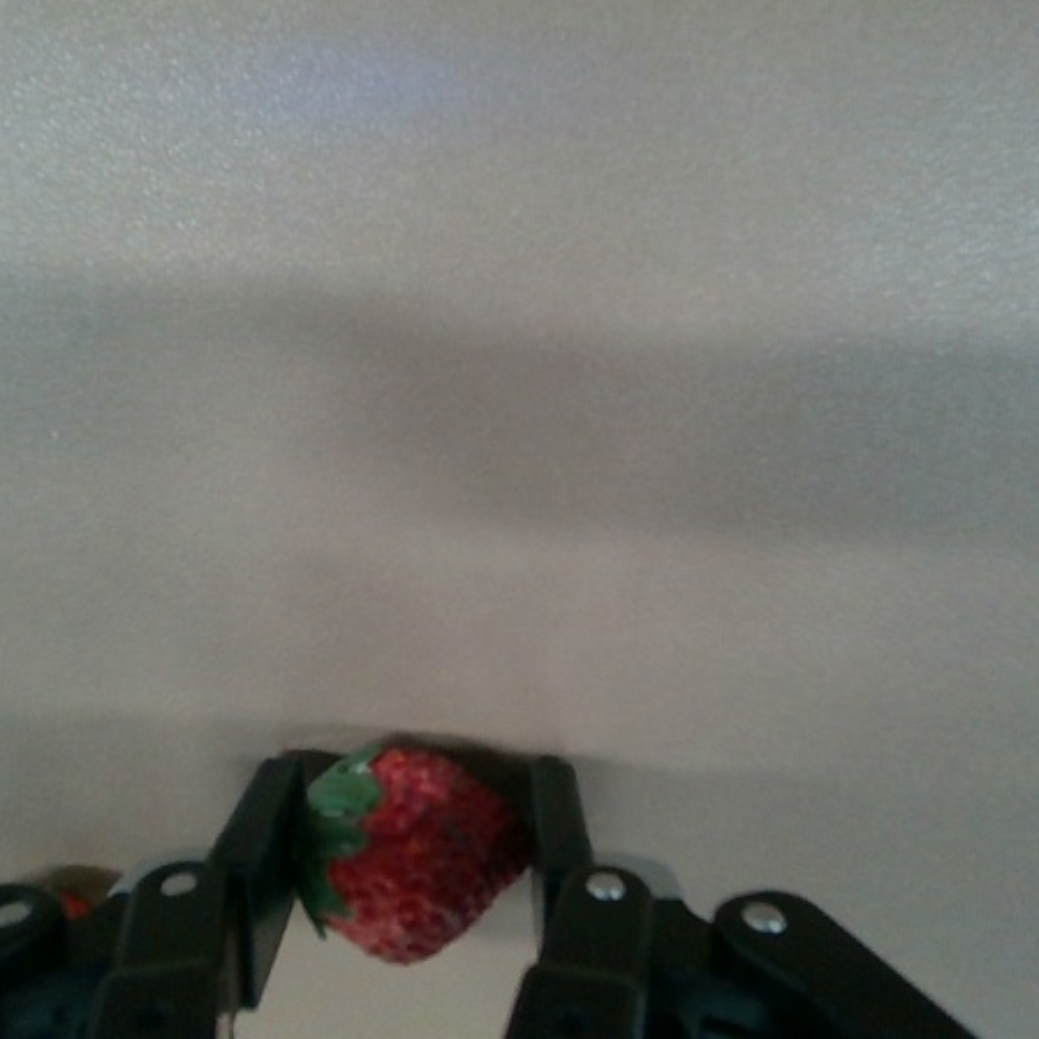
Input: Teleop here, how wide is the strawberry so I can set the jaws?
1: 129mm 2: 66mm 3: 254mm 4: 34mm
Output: 4
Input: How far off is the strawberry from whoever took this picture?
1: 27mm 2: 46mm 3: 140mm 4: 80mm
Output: 3
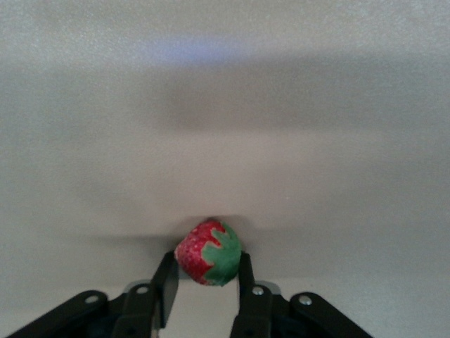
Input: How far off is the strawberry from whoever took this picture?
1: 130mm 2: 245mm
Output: 1
